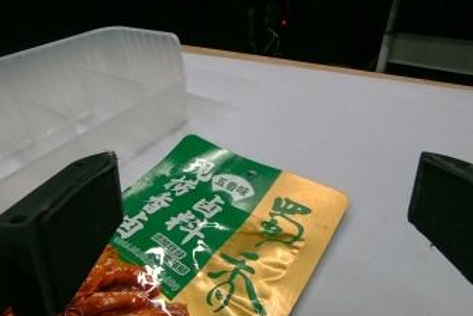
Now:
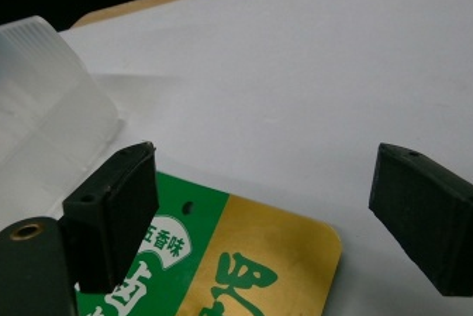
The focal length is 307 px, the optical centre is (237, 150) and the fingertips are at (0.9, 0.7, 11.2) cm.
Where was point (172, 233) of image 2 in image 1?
[239, 184]
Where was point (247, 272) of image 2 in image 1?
[292, 207]
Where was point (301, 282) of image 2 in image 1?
[326, 214]
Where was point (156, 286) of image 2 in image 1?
[229, 207]
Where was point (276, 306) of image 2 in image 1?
[310, 223]
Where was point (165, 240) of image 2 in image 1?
[234, 187]
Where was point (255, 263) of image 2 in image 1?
[298, 203]
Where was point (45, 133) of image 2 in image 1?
[142, 109]
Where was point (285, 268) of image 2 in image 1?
[316, 207]
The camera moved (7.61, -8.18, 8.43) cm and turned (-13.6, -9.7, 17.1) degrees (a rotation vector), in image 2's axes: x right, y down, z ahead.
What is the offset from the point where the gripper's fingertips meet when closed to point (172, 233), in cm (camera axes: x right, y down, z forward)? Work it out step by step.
In image 1: (239, 184)
Lens distortion: small
With the camera's turn undone = (239, 184) rotated by (13.6, 9.7, -17.1) degrees = (290, 102)
Parallax in y = 102 - 233 = -131 px
Pixels from centre = 102 - 150 = -48 px
Depth = (focal length * move down - pixels from centre * move ahead) / parallax = (307 * (-8.18) - (-48) * 8.43) / (-131) = (-2511.26 - (-404.64)) / (-131) = -2106.62 / (-131) = 16.1 cm
Right of the camera = (x - centre x) * depth / focal length = (172 - 237) * 16.1 / 307 = -3.4 cm
Down from the camera = (y - centre y) * depth / focal length = (233 - 150) * 16.1 / 307 = 4.4 cm
Offset = (right, down, depth) - fingertips = (-3.4, 4.4, 16.1) - (0.9, 0.7, 11.2) = (-4.3, 3.7, 4.9) cm
Between the fingers? no
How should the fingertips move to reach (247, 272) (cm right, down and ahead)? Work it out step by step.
In image 1: (292, 207)
Lens distortion: small
With the camera's turn undone = (292, 207) rotated by (13.6, 9.7, -17.1) degrees = (351, 108)
Parallax in y = 108 - 272 = -164 px
Pixels from centre = 108 - 150 = -42 px
Depth = (focal length * move down - pixels from centre * move ahead) / parallax = (307 * (-8.18) - (-42) * 8.43) / (-164) = (-2511.26 - (-354.06)) / (-164) = -2157.2 / (-164) = 13.2 cm
Right of the camera = (x - centre x) * depth / focal length = (247 - 237) * 13.2 / 307 = 0.4 cm
Down from the camera = (y - centre y) * depth / focal length = (272 - 150) * 13.2 / 307 = 5.2 cm
Offset = (right, down, depth) - fingertips = (0.4, 5.2, 13.2) - (0.9, 0.7, 11.2) = (-0.5, 4.5, 2.0) cm
Between the fingers? no
